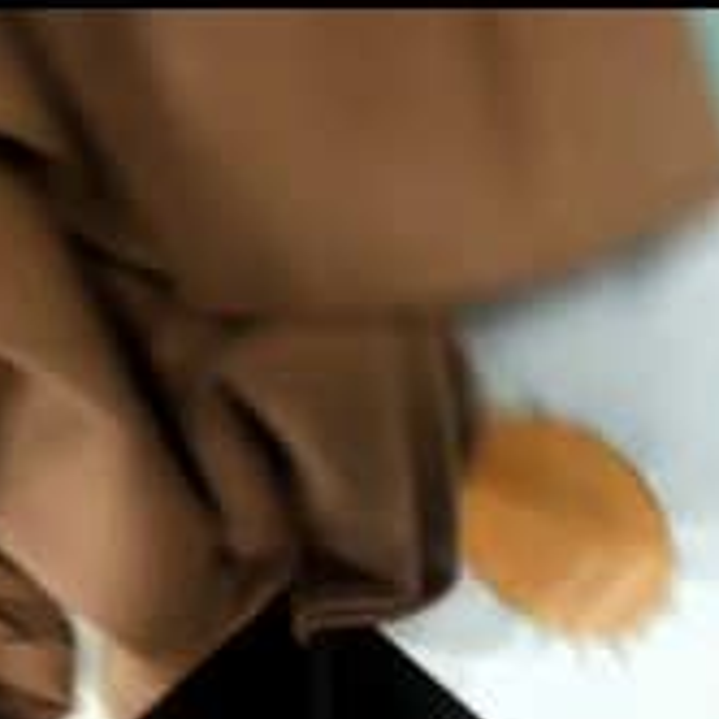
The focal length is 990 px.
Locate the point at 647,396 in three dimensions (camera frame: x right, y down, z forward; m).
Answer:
(0.039, 0.005, 0.139)

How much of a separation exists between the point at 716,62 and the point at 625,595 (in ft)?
0.262

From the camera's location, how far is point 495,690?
0.185 metres

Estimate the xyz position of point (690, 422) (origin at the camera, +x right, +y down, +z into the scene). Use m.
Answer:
(0.044, 0.009, 0.136)

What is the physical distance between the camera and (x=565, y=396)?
14.7 centimetres

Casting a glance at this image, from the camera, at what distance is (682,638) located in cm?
15.1

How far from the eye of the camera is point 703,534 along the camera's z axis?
0.465 feet

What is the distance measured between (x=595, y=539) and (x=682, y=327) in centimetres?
3.9

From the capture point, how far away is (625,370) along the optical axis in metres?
0.139

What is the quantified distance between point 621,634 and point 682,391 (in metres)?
0.046

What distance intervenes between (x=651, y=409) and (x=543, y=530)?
0.031 m

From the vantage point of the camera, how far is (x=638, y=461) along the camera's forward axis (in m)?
0.144

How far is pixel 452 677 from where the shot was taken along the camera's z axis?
0.191 meters

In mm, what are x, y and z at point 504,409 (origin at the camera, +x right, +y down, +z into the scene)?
(22, 8, 154)

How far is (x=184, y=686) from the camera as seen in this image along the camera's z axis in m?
0.141

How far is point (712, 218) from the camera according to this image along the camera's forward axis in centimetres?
12.3

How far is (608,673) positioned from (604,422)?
4.8 cm
